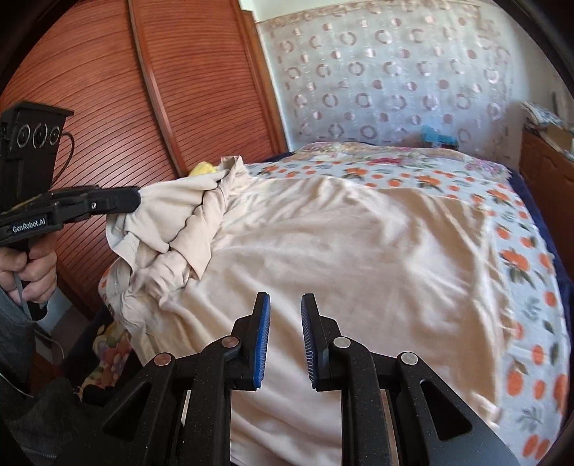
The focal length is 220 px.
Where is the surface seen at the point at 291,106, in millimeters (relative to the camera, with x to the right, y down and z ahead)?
(43, -1292, 2050)

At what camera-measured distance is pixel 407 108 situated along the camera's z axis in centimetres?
151.1

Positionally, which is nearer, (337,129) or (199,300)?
(199,300)

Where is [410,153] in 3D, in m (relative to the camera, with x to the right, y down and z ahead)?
(0.705, -0.468, 1.111)

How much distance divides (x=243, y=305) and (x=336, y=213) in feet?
0.538

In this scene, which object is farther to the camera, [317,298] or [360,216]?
[360,216]

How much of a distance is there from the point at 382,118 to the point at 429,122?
42.6 cm

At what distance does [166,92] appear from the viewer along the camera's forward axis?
72.4 centimetres

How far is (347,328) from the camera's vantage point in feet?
0.539

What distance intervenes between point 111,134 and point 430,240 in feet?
3.264

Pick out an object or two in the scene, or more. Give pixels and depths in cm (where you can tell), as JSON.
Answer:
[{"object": "wooden wardrobe", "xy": [179, 88], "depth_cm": 77.0}, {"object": "sleeve", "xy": [186, 229]}, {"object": "yellow plush toy", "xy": [204, 167], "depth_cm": 77.1}, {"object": "beige garment", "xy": [359, 251], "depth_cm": 23.0}]

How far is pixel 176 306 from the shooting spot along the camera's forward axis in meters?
0.205

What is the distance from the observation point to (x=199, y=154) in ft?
3.128

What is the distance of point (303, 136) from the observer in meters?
2.212

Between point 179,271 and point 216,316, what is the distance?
0.082 metres

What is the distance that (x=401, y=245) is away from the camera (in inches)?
8.70

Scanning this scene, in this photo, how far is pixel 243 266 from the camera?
250mm

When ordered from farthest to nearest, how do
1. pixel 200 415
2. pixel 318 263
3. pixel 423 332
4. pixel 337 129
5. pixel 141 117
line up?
pixel 337 129, pixel 141 117, pixel 318 263, pixel 423 332, pixel 200 415
